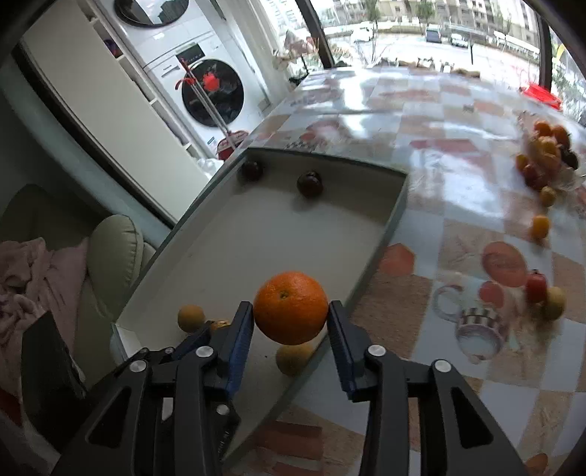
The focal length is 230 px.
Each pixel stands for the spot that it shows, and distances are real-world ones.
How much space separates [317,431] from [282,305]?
106mm

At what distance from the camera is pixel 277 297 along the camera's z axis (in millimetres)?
104

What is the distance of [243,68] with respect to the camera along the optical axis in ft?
4.536

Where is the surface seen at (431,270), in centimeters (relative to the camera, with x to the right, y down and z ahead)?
(10.9, 2.4, 15.6)

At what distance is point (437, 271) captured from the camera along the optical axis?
153 mm

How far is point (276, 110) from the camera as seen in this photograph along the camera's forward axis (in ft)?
1.365

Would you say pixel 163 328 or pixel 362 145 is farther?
pixel 362 145

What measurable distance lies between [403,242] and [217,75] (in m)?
1.534

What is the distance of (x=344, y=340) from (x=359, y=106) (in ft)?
1.199

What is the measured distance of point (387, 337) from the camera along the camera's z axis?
142 mm

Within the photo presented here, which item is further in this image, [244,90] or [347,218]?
[244,90]

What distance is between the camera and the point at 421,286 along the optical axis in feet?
0.498

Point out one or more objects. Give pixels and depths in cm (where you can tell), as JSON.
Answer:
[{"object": "cushioned chair", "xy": [112, 253], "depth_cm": 51.4}, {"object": "checkered table", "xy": [444, 204], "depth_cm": 18.1}, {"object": "yellow fruit", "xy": [555, 304]}]

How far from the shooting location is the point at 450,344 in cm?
12.0

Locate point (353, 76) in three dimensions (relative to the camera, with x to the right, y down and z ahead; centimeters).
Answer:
(13.9, -36.8, 41.3)

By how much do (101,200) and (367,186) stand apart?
933 millimetres

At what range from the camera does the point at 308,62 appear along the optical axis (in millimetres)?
1367

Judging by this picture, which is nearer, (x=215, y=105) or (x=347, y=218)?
(x=347, y=218)
